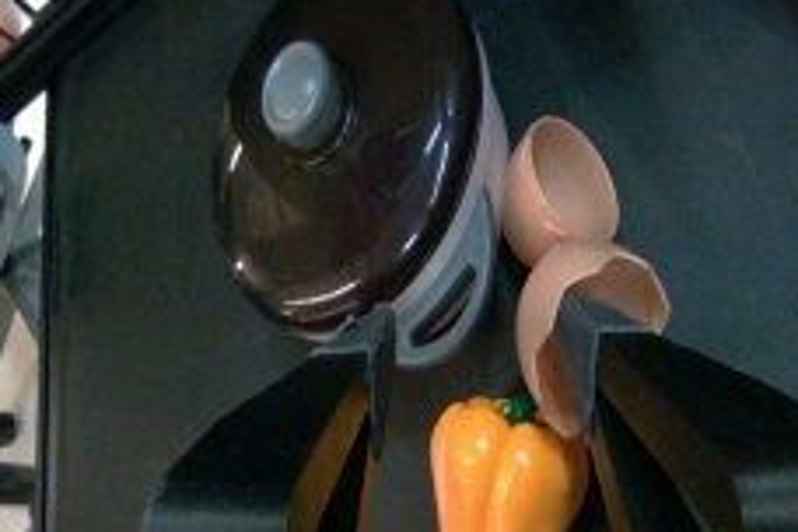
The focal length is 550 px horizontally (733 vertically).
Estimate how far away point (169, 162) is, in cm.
33.7
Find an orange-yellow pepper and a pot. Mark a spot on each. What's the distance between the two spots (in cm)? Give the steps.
Orange-yellow pepper: at (509, 488), depth ~ 17.1 cm
Pot: at (362, 152), depth ~ 18.4 cm
Gap across the image ~ 9.3 cm
Depth gap = 18.4 - 17.1 = 1.3 cm
Total distance = sqrt(gap across the image**2 + depth gap**2) = sqrt(9.3**2 + 1.3**2) = 9.4 cm
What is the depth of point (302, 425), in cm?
9.0
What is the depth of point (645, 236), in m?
0.21
